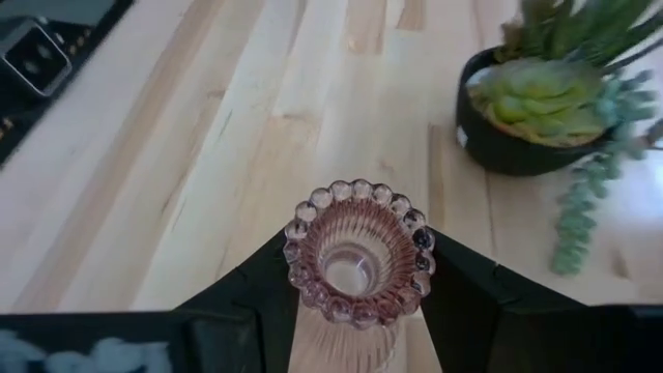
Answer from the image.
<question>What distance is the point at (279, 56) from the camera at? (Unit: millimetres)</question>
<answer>Around 324 millimetres.</answer>
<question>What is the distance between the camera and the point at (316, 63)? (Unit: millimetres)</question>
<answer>About 320 millimetres.</answer>
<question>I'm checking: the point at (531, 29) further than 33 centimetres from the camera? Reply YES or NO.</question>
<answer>NO</answer>
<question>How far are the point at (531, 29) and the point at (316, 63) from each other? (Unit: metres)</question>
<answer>My estimate is 0.178 metres.</answer>
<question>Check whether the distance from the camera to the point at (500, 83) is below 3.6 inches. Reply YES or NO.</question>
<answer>NO</answer>
